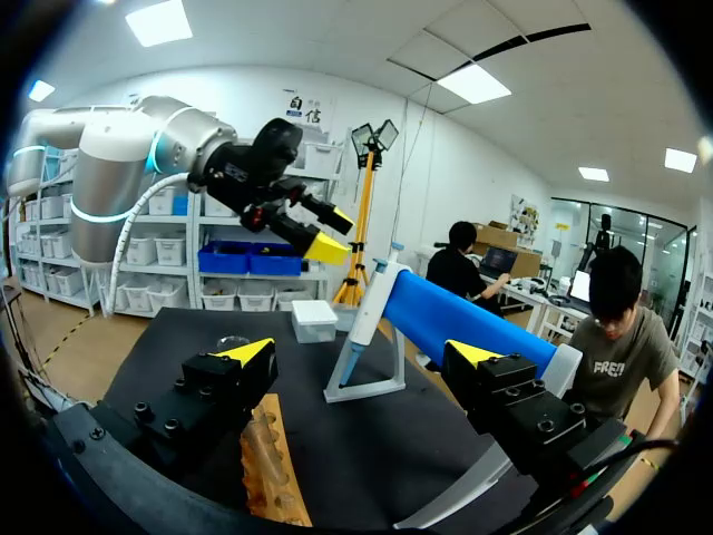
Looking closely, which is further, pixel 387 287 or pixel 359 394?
pixel 359 394

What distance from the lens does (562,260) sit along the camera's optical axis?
152.76 inches

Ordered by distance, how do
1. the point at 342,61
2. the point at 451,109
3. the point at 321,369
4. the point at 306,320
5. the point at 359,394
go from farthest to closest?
1. the point at 451,109
2. the point at 342,61
3. the point at 306,320
4. the point at 321,369
5. the point at 359,394

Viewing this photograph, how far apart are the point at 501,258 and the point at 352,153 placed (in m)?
1.799

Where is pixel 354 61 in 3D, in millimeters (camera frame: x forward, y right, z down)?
(1703, -63, -1952)

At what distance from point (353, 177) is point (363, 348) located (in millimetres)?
2263

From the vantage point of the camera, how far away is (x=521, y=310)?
304.4 centimetres

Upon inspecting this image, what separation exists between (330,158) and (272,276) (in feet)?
3.443

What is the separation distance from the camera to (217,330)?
20.72 inches

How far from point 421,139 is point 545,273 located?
3.451 meters

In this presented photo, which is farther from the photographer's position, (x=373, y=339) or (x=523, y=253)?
(x=523, y=253)

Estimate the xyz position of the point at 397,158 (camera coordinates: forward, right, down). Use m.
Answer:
(2.519, 0.414, -1.172)

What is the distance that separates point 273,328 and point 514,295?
5.179 ft

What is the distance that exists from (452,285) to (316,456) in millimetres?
1392

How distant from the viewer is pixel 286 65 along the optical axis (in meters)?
1.739

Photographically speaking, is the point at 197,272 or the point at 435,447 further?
the point at 197,272

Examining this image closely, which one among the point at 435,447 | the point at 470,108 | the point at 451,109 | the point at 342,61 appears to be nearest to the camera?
the point at 435,447

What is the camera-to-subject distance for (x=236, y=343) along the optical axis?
0.379m

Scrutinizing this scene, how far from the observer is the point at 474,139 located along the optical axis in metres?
2.885

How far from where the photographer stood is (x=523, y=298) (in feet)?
4.441

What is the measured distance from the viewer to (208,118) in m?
0.200

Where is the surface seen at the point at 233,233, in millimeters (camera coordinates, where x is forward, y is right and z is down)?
(2060, -1254, -265)

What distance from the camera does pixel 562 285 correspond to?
1.220 meters
